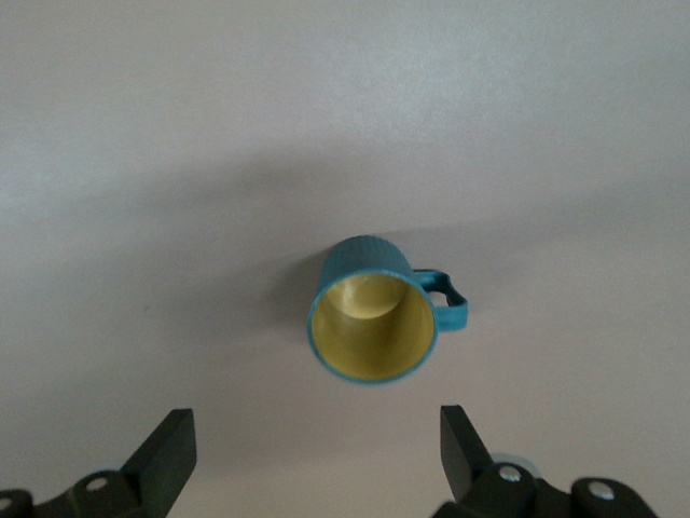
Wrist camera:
* **depth reading for the spot at pixel (335, 80):** 30 centimeters
* **lens-to-spot at pixel (521, 329) distance:** 37 centimeters
* **camera range gap the spot at pixel (657, 359) over the spot at pixel (571, 136):** 6 centimeters
* **depth to the spot at pixel (561, 76):** 30 centimeters
* **measured depth of the spot at pixel (335, 219):** 34 centimeters
